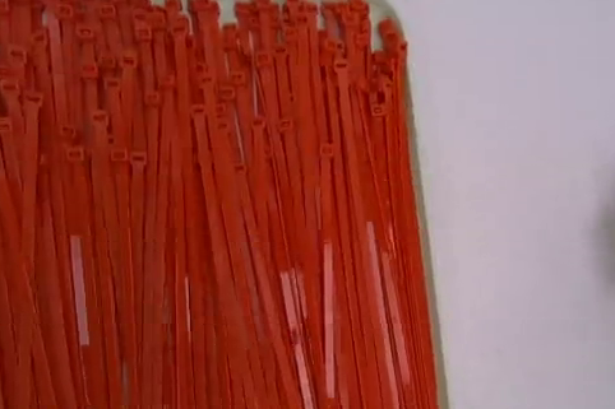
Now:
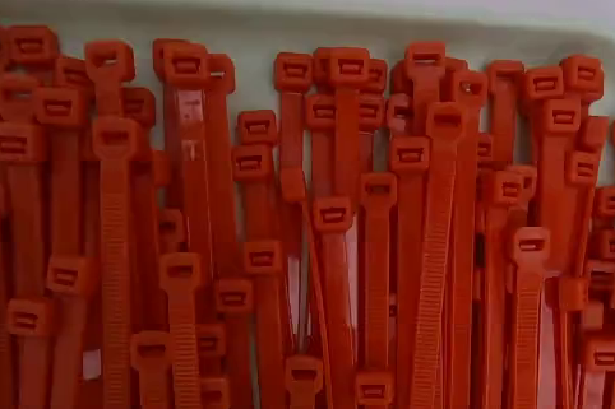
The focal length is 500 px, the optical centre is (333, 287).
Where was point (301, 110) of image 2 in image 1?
[247, 22]
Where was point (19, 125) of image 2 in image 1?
[146, 25]
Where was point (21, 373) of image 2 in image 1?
[147, 123]
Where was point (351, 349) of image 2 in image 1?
[275, 111]
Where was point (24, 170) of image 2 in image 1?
[146, 44]
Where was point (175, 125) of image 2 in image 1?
[199, 28]
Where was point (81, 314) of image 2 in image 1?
[171, 95]
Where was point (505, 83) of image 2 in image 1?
[328, 10]
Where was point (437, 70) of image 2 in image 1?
[297, 3]
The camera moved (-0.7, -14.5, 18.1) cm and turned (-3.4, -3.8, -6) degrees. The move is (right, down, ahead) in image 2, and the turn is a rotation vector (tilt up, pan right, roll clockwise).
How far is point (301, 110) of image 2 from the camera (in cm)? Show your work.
Same point in image 1: (247, 22)
Lens distortion: small
With the camera's turn undone = (247, 22) rotated by (3.4, 3.8, 6) degrees = (309, -21)
Disparity in y = -21 − 110 = -131 px
Pixels from centre = -21 − 287 = -308 px
Depth = (focal length × move down − pixels from centre × move ahead) ÷ disparity = (500 × (-14.5) − (-308) × 18.1) ÷ (-131) = (-7250 − (-5574.8)) ÷ (-131) = -1675.2 ÷ (-131) = 12.8 cm
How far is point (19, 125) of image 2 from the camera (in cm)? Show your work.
Same point in image 1: (146, 25)
Lens distortion: small
With the camera's turn undone = (146, 25) rotated by (3.4, 3.8, 6) degrees = (207, -25)
Disparity in x = 207 − 19 = 188 px
Pixels from centre = 207 − 333 = -126 px
Depth = (focal length × move right − pixels from centre × move ahead) ÷ disparity = (500 × (-0.7) − (-126) × 18.1) ÷ 188 = (-350 − (-2280.6)) ÷ 188 = 1930.6 ÷ 188 = 10.3 cm
